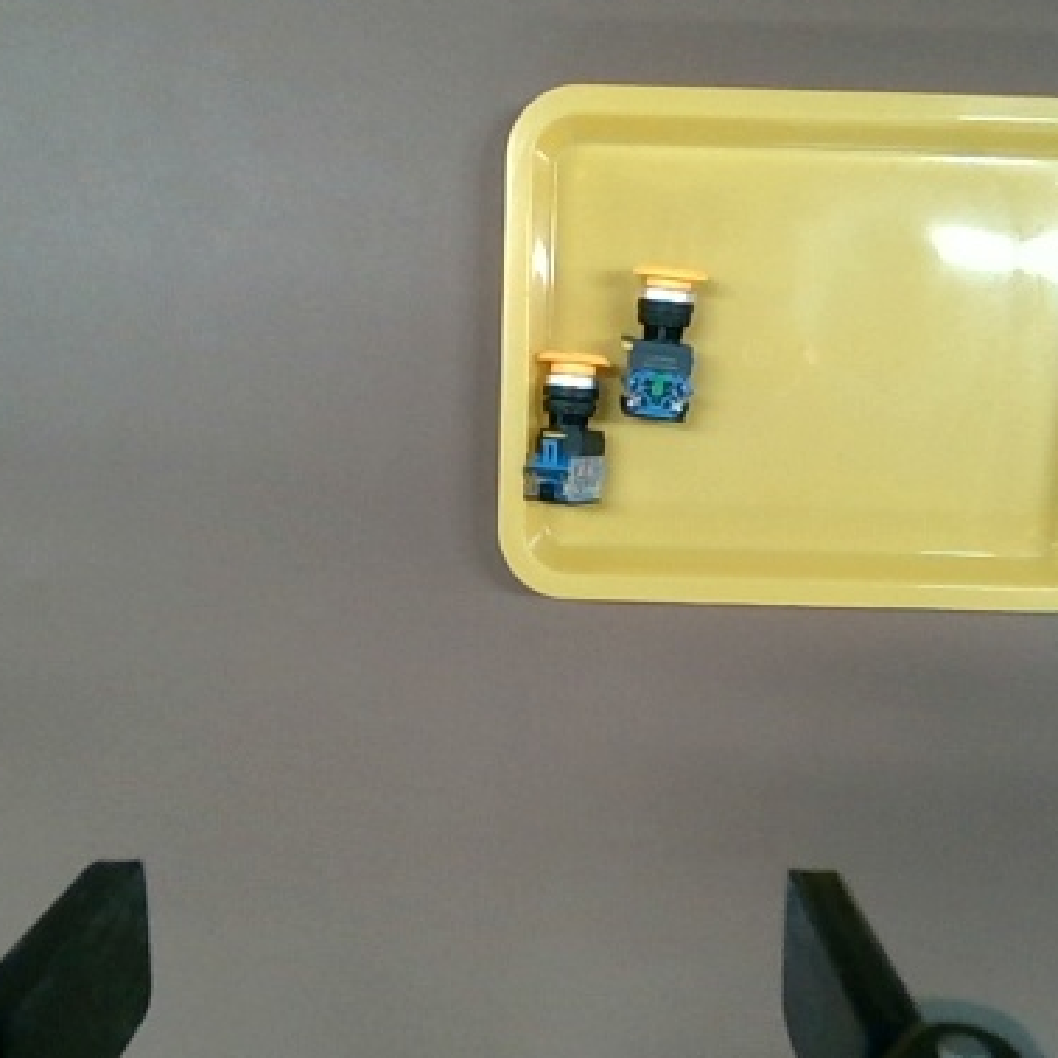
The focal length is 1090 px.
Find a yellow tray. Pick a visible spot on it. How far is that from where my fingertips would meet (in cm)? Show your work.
Where the fingertips would meet: pixel (476, 894), depth ≈ 16.4 cm
Yellow tray: pixel (916, 334), depth ≈ 58.5 cm
Forward = object depth - fingertip depth = 58.5 - 16.4 = 42.1 cm
Right of the fingertips ≈ 21.0 cm
Down from the fingertips ≈ -14.9 cm
Straight-line distance = sqrt(forward^2 + right^2 + down^2) = sqrt(42.1^2 + 21.0^2 + (-14.9)^2) = 49.3 cm
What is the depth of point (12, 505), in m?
0.605
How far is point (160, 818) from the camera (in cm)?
62.6
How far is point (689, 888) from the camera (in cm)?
62.5
